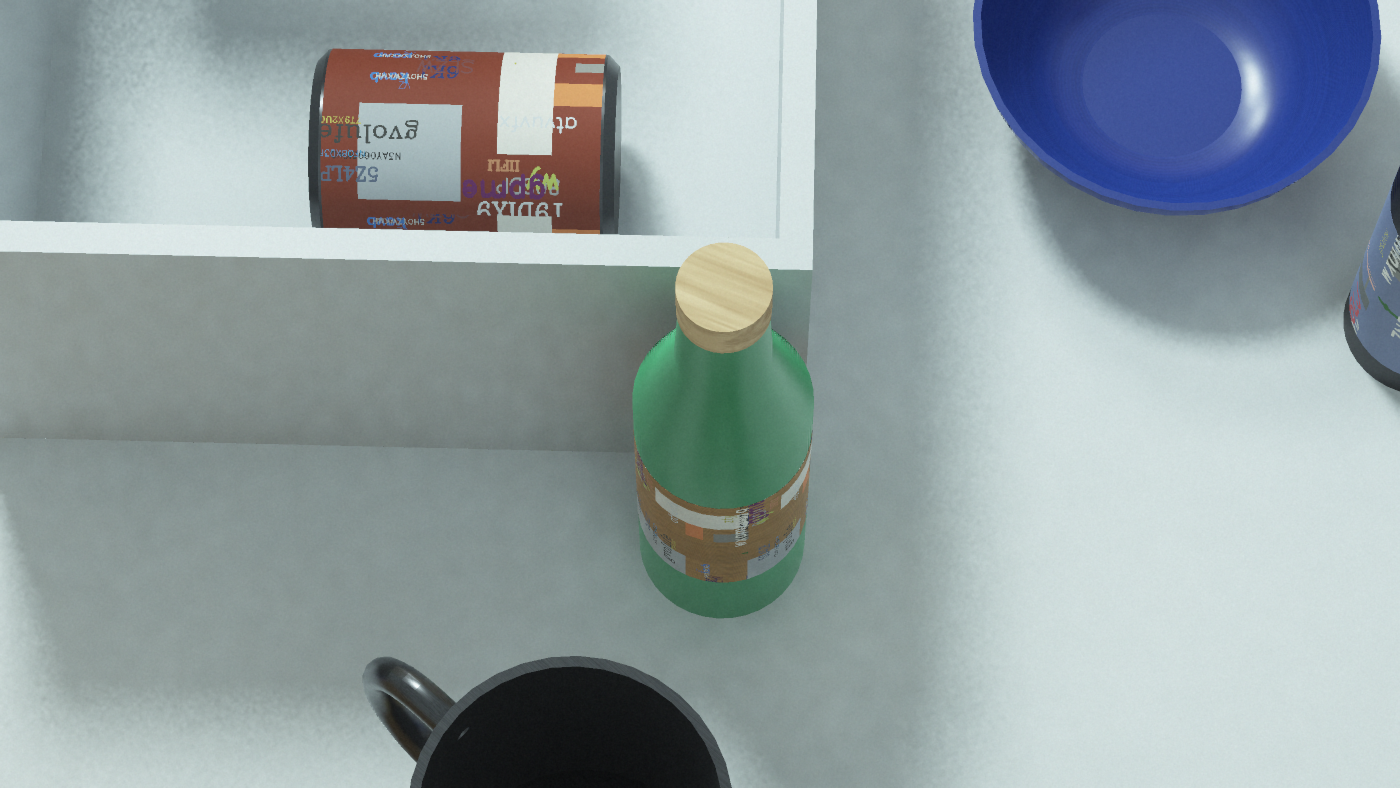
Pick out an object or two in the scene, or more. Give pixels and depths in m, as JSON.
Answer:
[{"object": "bowl", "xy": [1179, 92], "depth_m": 1.433}, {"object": "bottle", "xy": [722, 442], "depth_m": 1.216}]

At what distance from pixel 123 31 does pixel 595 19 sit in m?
0.181

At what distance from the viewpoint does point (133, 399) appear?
1.347 m

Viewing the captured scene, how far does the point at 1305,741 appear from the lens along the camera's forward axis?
134.2cm

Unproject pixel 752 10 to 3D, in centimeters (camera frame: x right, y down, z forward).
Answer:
(2.0, -14.7, 144.8)

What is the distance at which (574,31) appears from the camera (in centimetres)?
144.5

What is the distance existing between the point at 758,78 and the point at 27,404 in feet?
0.994

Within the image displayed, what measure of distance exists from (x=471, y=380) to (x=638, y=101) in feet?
0.539

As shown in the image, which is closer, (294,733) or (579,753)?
(579,753)

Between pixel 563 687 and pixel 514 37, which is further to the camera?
pixel 514 37

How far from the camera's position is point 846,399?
4.564 ft

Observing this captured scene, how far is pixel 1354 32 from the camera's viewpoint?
140.2 centimetres

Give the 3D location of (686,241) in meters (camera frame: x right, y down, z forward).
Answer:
(-0.004, -0.050, 1.229)

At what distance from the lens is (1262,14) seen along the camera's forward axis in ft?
4.717

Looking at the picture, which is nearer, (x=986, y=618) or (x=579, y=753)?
(x=579, y=753)

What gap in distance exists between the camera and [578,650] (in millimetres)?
1355

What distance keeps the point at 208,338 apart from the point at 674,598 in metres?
0.195

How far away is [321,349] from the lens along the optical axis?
129.9cm
